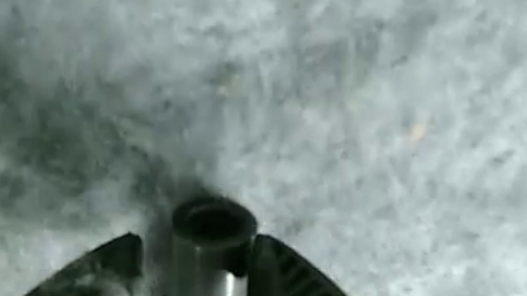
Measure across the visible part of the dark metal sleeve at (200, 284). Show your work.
Real size ~ 1.4 cm
Edge pixels: (173, 284), (247, 284)
Size in pixels = 247 - 173 = 74 px
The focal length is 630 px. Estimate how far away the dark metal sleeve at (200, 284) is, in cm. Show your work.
Distance = focal length * real size / size in pixels = 630 * 1.4 / 74 = 11.9 cm
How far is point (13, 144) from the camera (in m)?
0.129
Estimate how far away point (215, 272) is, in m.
0.114
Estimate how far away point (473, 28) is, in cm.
11.9
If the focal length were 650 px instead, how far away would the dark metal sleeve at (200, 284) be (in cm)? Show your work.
Distance = focal length * real size / size in pixels = 650 * 1.4 / 74 = 12.3 cm
